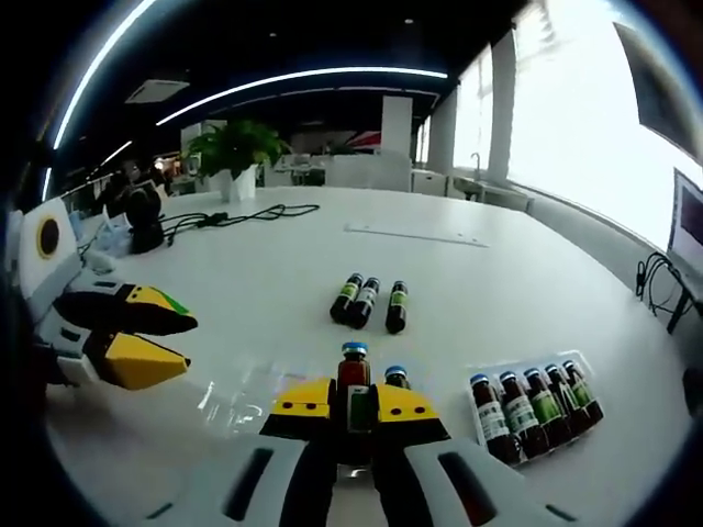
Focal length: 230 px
nearer of point <515, 104> and the small brown medicine bottle at <353, 385>	The small brown medicine bottle at <353, 385>.
z offset point <220, 145> from the flat strip at <412, 234>	13.1 centimetres.
the potted plant at <234, 148> depth estimate	60.6 centimetres.
which farther point <370, 201> or point <208, 248>	Point <370, 201>.
camera range to point <435, 181>	260.6 centimetres.
point <456, 371> observed depth	16.5 centimetres.
distance camera to point <370, 264>	32.8 centimetres.
